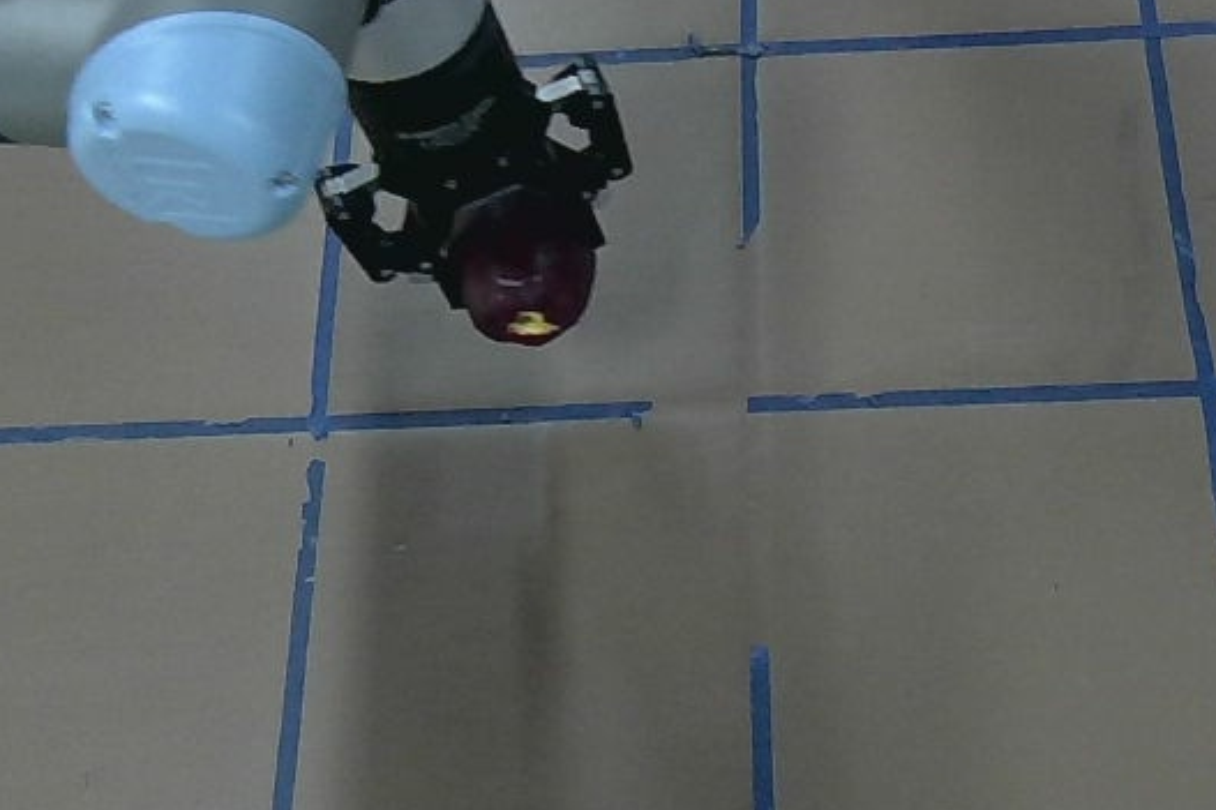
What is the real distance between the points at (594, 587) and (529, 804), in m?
0.116
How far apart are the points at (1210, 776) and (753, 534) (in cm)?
25.9
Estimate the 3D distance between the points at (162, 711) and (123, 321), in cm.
23.9
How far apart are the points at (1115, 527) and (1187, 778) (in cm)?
13.4
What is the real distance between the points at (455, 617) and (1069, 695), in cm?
31.6
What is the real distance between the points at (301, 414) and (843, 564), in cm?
31.3
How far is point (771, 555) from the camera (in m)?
0.846
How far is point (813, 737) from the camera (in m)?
0.804
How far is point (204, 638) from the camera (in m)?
0.846
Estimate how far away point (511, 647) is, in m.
0.835
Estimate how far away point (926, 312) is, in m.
0.900
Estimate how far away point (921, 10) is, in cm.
98.9
